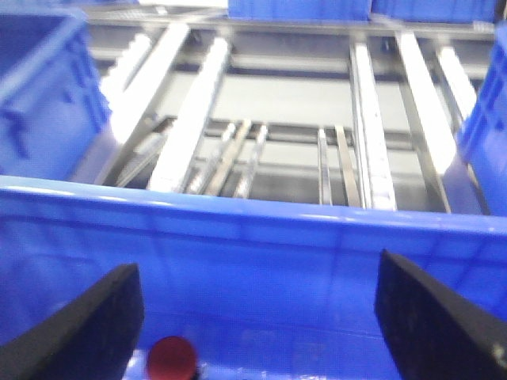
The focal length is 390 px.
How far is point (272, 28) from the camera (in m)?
0.861
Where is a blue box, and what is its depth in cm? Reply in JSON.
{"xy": [410, 13], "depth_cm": 144.3}
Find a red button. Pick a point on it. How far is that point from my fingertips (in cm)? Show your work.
Where the fingertips would meet: pixel (261, 287), depth ≈ 11.7 cm
Red button: pixel (171, 356), depth ≈ 28.7 cm
Ahead = object depth − fingertip depth = 28.7 − 11.7 = 17.0 cm
Right of the fingertips ≈ -6.1 cm
Down from the fingertips ≈ 9.6 cm
Distance = √(ahead² + right² + down²) = √(17.0² + (-6.1)² + 9.6²) = 20.5 cm
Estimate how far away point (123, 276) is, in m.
0.102
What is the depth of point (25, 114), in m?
0.413
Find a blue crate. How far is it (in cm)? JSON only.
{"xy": [53, 106], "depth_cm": 47.3}
